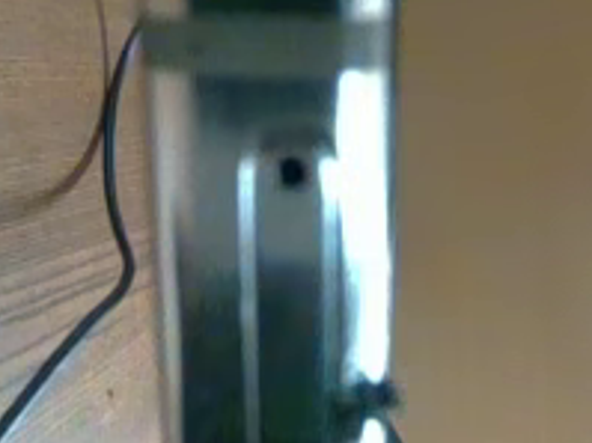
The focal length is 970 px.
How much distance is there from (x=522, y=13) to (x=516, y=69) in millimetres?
54

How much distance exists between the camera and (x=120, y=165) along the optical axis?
1.386ft

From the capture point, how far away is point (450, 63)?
3.036 ft

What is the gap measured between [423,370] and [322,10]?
0.962m

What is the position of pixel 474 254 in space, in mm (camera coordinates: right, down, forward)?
(176, 30, 956)

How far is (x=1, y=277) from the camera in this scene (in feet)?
1.081

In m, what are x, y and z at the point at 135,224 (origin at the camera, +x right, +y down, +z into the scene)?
(-0.071, 0.000, 0.436)

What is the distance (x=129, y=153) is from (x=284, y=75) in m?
0.383

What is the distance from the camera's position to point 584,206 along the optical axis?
914mm

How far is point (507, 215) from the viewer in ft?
3.076

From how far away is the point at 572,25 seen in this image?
0.882 meters

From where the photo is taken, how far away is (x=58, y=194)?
1.202 feet

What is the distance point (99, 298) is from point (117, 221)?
3.4cm

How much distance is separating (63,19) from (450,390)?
27.94 inches

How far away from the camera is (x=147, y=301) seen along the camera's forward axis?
448 mm

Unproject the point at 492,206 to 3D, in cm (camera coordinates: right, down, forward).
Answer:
(19.1, -1.6, 94.1)

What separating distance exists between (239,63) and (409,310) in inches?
37.24

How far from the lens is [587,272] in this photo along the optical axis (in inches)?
36.46
